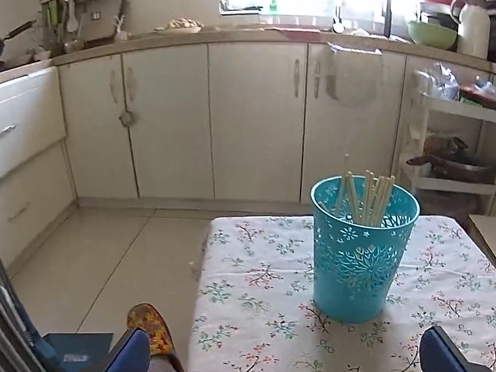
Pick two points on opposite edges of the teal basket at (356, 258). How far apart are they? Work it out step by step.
Actual span ≈ 10.5 cm
Edge pixels: (314, 244), (401, 259)
Apparent span = sqrt((401 - 314)^2 + (259 - 244)^2) = 88 px
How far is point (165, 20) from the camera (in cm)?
144.7
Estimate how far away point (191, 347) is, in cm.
37.8
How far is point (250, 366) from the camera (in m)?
0.36
